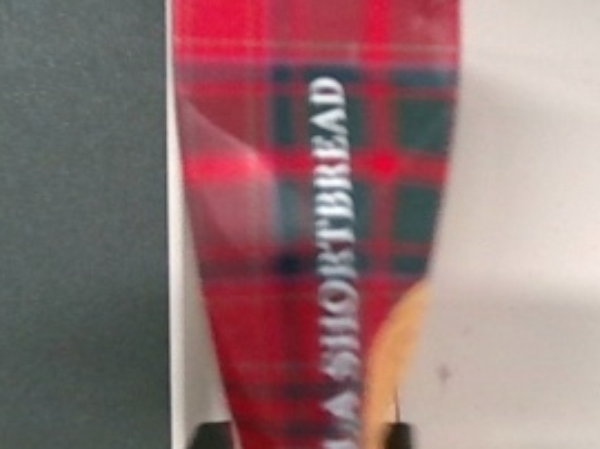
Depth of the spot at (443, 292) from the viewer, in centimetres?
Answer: 21.8 centimetres
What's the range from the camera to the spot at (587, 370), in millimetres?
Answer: 221 millimetres
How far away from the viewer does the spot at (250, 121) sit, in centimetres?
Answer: 11.5 centimetres
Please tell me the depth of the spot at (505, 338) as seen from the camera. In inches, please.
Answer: 8.6 inches
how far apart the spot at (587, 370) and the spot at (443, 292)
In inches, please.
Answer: 1.7 inches
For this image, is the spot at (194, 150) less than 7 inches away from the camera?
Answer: Yes
